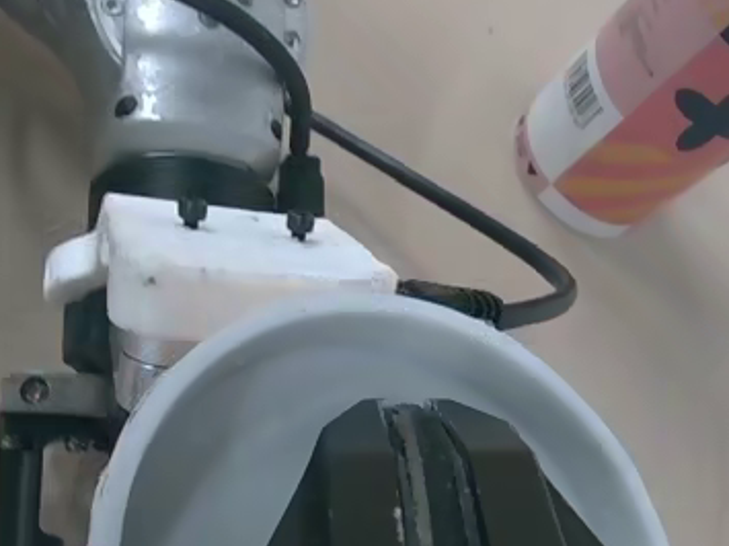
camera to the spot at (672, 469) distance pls 28.5 cm
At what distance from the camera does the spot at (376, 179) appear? 28.8 cm
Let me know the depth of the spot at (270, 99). 21.1 cm
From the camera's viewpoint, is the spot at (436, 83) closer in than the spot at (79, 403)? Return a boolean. false
